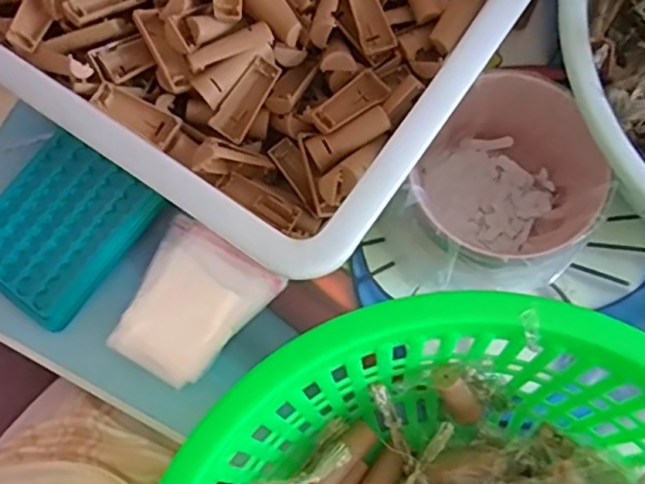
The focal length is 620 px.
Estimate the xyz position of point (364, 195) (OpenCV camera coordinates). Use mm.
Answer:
(21, -23, 314)

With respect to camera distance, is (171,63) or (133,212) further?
(133,212)

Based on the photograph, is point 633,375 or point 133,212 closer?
point 633,375

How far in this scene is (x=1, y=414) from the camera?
1.593 ft

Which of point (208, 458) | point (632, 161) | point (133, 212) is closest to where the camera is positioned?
point (208, 458)

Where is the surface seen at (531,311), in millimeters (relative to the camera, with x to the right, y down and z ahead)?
(101, 34, 304)

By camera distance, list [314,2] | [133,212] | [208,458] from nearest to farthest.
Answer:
[208,458] → [314,2] → [133,212]

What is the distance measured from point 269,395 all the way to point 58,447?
0.671ft

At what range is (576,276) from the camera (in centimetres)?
42.4

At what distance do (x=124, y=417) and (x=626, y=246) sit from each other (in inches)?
14.45

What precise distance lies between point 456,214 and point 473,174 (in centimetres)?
3.5

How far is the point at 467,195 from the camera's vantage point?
1.419 feet

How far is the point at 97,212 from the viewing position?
42.4cm

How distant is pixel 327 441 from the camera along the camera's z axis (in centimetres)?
37.3

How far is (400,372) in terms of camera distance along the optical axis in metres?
0.35

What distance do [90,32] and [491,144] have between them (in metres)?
0.27

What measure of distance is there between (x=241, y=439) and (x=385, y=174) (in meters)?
0.15

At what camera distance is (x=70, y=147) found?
1.424 ft

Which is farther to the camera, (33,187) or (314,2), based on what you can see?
(33,187)

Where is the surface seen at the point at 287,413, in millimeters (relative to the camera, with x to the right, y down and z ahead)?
(-19, 91, 329)

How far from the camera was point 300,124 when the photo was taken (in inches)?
14.45

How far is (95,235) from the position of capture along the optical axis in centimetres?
41.9

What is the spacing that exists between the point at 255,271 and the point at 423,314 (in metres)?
0.15
